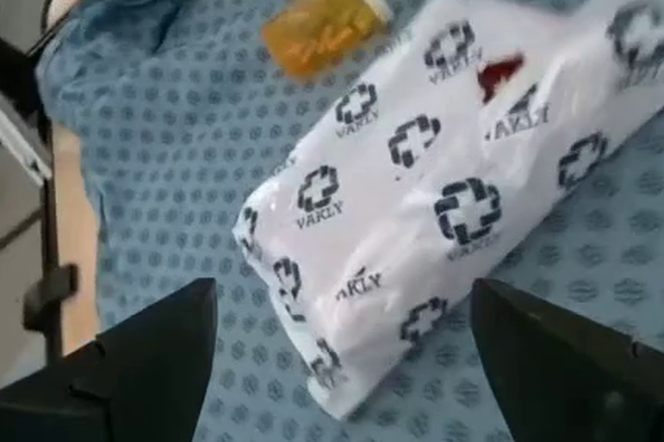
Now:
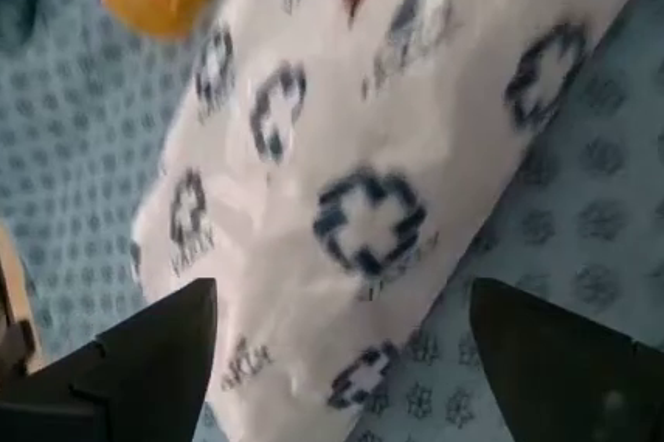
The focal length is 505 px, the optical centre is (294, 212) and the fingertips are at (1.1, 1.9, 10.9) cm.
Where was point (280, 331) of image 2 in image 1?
[393, 266]
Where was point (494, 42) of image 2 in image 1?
[563, 132]
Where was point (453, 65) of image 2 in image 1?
[540, 138]
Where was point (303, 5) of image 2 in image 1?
[446, 84]
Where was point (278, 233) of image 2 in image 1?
[406, 207]
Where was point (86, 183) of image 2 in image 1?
[180, 166]
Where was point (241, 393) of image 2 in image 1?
[350, 303]
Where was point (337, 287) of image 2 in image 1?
[438, 245]
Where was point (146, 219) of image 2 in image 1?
[267, 194]
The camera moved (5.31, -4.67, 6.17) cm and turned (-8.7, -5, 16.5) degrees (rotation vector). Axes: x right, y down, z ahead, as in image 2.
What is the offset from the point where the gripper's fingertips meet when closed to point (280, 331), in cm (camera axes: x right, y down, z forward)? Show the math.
Match in image 1: (393, 266)
Lens distortion: small
Without the rotation = (393, 266) rotated by (8.7, 5, -16.5) degrees = (440, 153)
Parallax in y = 153 - 331 = -178 px
Pixels from centre = 153 - 212 = -59 px
Depth = (focal length × move down - pixels from centre × move ahead) / parallax = (505 × (-4.67) - (-59) × 6.17) / (-178) = (-2358.35 - (-364.03)) / (-178) = -1994.32 / (-178) = 11.2 cm
Right of the camera = (x - centre x) × depth / focal length = (280 - 294) × 11.2 / 505 = -0.3 cm
Down from the camera = (y - centre y) × depth / focal length = (331 - 212) × 11.2 / 505 = 2.6 cm
Offset = (right, down, depth) - fingertips = (-0.3, 2.6, 11.2) - (1.1, 1.9, 10.9) = (-1.4, 0.7, 0.3) cm
Is that point where the fingertips would close? yes
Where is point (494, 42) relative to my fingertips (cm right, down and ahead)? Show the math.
Match in image 1: (563, 132)
Lens distortion: small
Without the rotation = (563, 132) rotated by (8.7, 5, -16.5) degrees = (588, -44)
Parallax in x = 588 - 494 = 94 px
Pixels from centre = 588 - 294 = 294 px
Depth = (focal length × move right - pixels from centre × move ahead) / parallax = (505 × 5.31 - 294 × 6.17) / 94 = (2681.55 - 1813.98) / 94 = 867.57 / 94 = 9.2 cm
Right of the camera = (x - centre x) × depth / focal length = (494 - 294) × 9.2 / 505 = 3.6 cm
Down from the camera = (y - centre y) × depth / focal length = (42 - 212) × 9.2 / 505 = -3.1 cm
Offset = (right, down, depth) - fingertips = (3.6, -3.1, 9.2) - (1.1, 1.9, 10.9) = (2.5, -5.0, -1.7) cm
Is that point where the fingertips would close? no
